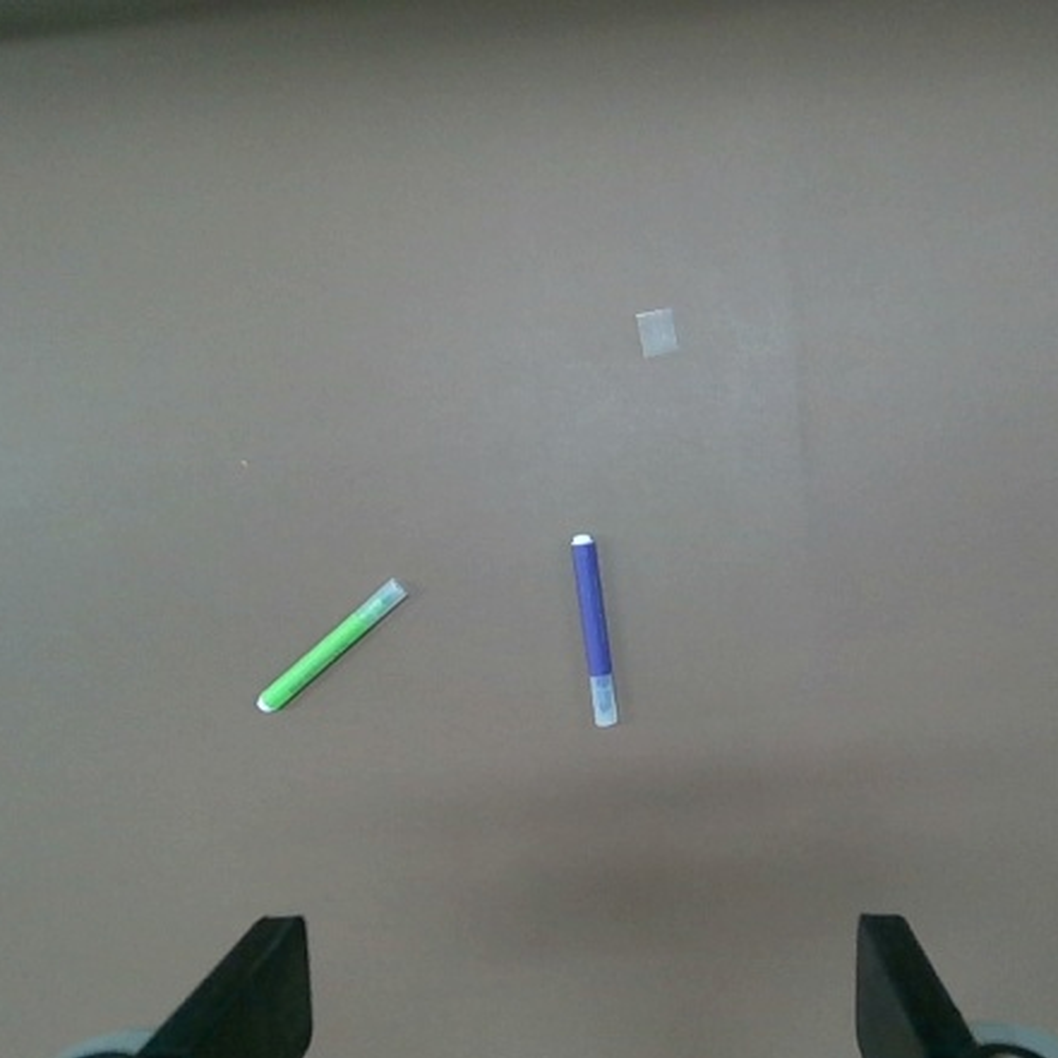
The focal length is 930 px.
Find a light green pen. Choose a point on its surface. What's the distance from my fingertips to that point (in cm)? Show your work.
Where the fingertips would meet: pixel (584, 938), depth ≈ 16.4 cm
Light green pen: pixel (392, 593), depth ≈ 65.2 cm
Ahead = object depth − fingertip depth = 65.2 − 16.4 = 48.8 cm
Right of the fingertips ≈ -16.6 cm
Down from the fingertips ≈ -5.7 cm
Distance = √(ahead² + right² + down²) = √(48.8² + (-16.6)² + (-5.7)²) = 51.9 cm
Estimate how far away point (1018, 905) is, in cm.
64.3
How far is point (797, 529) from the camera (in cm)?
63.5
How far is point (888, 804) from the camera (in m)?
0.644
